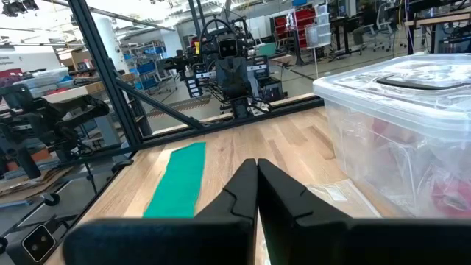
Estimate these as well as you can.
> How far ahead along the tool axis is the fabric at 172,203 from the TCP, in cm? Answer in a sentence.
Along the gripper's pointing direction, the fabric at 172,203 lies ahead of the fingertips by 26.7 centimeters.
> In the wrist camera's image, what's the vertical gap between the fabric at 172,203 and the gripper's pointing direction, in cm? Answer in a sentence.
To line the gripper up with the fabric at 172,203 in its own frame, it must move 22.4 centimeters down.
> In this picture, the fabric at 172,203 is left of the gripper or right? Answer in a sentence.
Measured against the claw, the fabric at 172,203 lies left.
